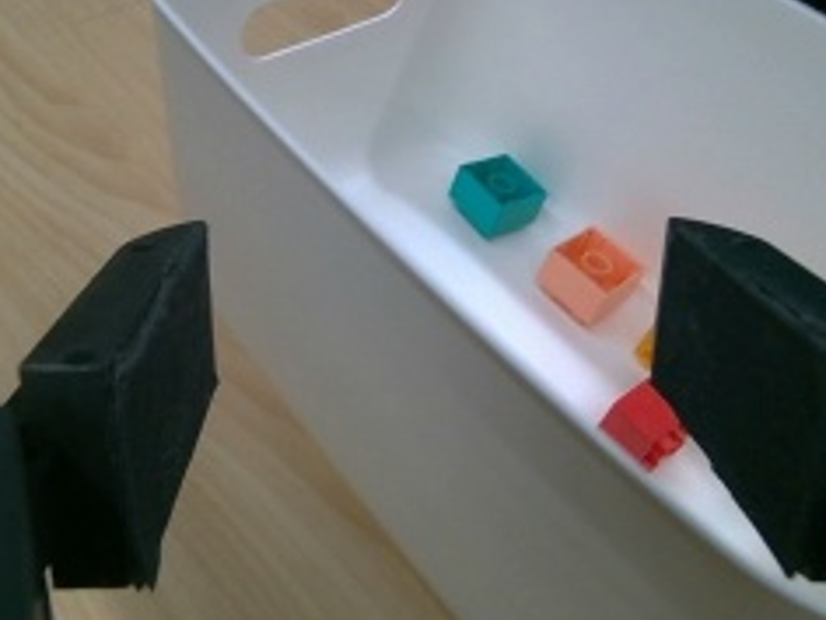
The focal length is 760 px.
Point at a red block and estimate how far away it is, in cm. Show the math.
Pixel: (642, 422)
Edge pixels: (619, 399), (671, 451)
Size in the image = sqrt((671 - 619)^2 + (451 - 399)^2) = 74 px
Real size: about 2.6 cm
Distance from the camera = focal length * real size / size in the image = 760 * 2.6 / 74 = 26.7 cm
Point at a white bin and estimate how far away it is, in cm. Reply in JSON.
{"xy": [579, 50], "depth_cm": 32.1}
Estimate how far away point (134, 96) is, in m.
0.407
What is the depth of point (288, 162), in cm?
18.1
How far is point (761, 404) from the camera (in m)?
0.079
